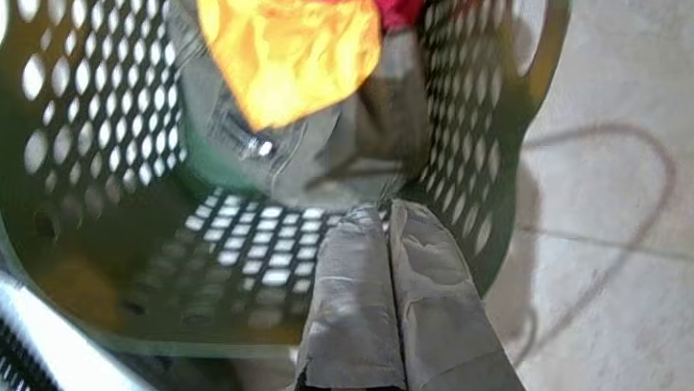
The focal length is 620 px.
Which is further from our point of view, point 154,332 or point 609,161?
point 609,161

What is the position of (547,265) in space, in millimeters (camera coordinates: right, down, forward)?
(211, 75, 650)

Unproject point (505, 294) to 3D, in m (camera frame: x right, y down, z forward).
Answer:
(0.169, 0.107, 0.656)

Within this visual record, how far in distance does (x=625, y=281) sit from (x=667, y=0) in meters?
0.280

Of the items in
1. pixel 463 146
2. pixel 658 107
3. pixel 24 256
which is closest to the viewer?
pixel 24 256

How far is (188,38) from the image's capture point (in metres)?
0.563

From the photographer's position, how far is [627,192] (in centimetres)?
63.9

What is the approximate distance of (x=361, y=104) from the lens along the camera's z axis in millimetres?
524

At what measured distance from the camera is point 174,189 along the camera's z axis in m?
0.555

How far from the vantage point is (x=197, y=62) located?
1.869ft

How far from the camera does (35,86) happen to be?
1.136 ft

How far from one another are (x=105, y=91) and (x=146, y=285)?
142 millimetres

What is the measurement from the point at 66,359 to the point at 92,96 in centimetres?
17.5

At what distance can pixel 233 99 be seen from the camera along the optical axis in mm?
565

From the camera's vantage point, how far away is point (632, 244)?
64.7cm

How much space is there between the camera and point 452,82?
45.1 centimetres

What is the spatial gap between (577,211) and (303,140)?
29.5cm

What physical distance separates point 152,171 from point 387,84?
0.209m

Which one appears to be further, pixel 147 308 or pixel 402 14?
pixel 402 14

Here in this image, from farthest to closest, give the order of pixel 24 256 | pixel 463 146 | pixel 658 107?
1. pixel 658 107
2. pixel 463 146
3. pixel 24 256

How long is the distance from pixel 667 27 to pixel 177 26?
0.464 metres

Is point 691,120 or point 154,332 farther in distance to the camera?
point 691,120

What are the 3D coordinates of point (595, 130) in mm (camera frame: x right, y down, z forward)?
(249, -64, 629)
